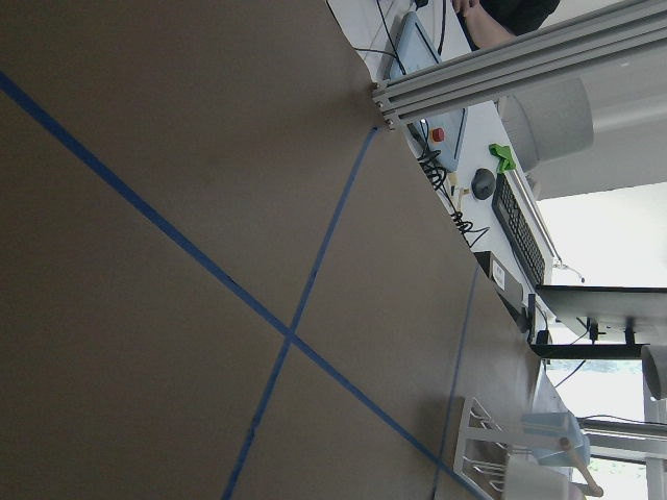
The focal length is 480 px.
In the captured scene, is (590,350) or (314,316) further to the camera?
(590,350)

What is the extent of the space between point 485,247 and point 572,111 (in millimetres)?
1152

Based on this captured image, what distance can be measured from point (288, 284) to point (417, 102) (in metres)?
0.33

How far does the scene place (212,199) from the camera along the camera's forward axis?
464 millimetres

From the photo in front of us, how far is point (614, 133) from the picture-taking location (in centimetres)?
236.6

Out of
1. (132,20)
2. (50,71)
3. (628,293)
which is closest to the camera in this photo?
(50,71)

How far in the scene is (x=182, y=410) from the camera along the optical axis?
41.6 centimetres

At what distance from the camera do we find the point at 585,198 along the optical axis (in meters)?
2.36

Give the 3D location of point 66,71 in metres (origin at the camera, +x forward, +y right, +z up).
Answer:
(0.366, -0.203, 0.138)

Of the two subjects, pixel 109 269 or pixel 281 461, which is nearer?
pixel 109 269

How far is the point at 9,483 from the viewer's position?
311mm

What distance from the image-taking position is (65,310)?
349 millimetres

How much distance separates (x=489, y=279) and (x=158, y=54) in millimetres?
790

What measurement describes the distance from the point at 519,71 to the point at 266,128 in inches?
12.64

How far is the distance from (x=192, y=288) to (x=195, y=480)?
0.546 feet

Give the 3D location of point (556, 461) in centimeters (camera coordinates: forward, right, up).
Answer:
(86.1, 39.6, -37.3)

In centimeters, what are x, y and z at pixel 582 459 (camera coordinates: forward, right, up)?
(76.3, 39.2, -32.8)

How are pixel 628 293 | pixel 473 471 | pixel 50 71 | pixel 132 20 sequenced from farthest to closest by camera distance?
pixel 628 293
pixel 473 471
pixel 132 20
pixel 50 71

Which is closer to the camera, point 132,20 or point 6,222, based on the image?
point 6,222

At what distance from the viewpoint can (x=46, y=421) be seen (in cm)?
33.2

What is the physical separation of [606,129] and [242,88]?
94.29 inches

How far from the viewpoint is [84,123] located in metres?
0.37

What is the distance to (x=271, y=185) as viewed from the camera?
1.734ft
